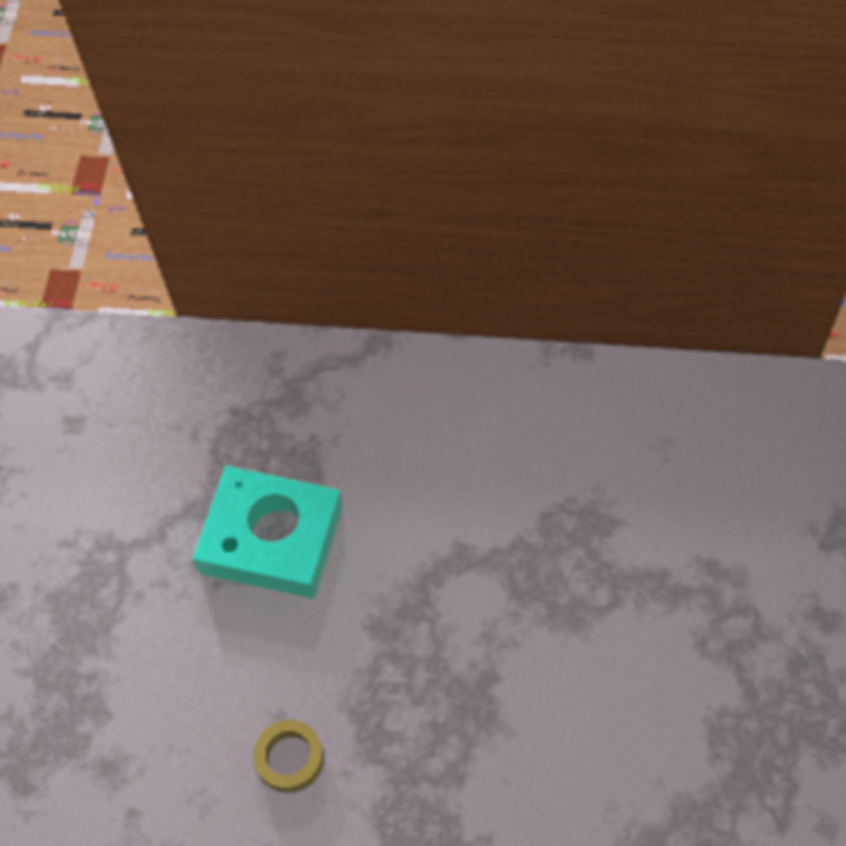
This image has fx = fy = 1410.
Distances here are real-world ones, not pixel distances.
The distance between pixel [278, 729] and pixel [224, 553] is 0.140 meters.
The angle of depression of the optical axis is 62°.
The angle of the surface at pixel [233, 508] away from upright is 89°.
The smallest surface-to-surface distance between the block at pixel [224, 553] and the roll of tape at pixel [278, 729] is 0.099 meters.
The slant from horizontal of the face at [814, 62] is 90°.
